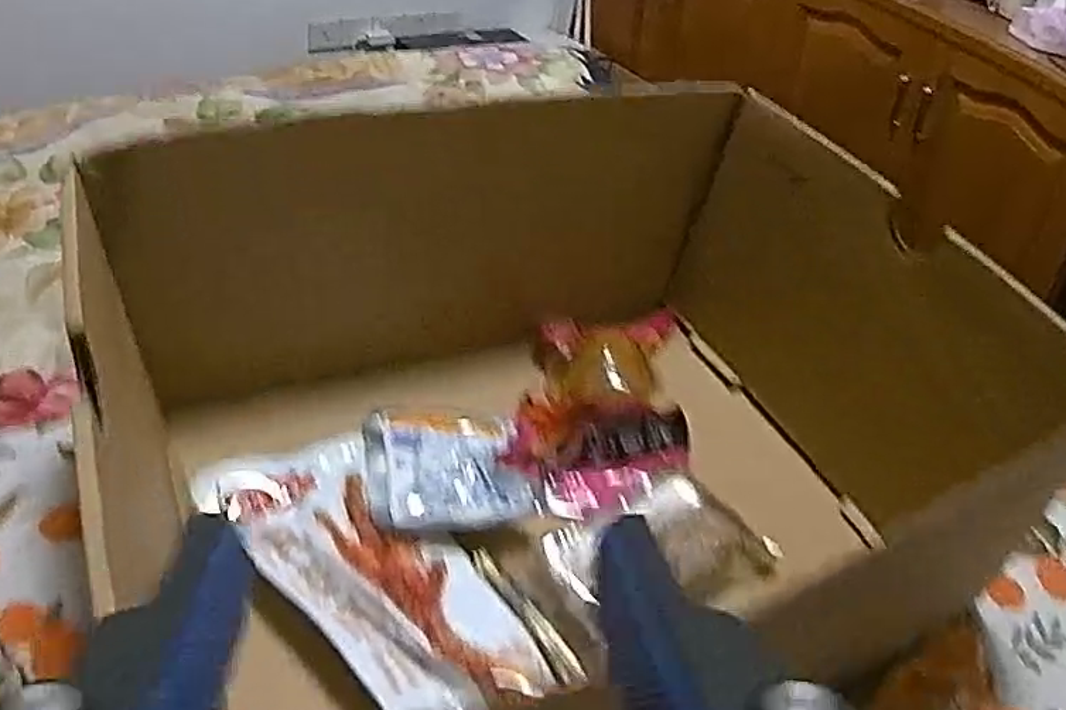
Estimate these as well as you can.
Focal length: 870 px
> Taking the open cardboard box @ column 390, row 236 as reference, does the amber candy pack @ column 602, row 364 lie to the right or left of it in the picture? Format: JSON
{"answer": "right"}
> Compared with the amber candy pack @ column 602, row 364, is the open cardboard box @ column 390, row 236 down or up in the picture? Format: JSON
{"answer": "up"}
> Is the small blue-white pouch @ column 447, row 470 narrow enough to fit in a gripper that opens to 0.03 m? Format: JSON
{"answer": false}
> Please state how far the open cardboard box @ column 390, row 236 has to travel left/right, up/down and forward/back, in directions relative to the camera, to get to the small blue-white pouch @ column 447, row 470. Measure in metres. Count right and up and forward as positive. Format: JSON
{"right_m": 0.023, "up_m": -0.091, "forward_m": -0.035}
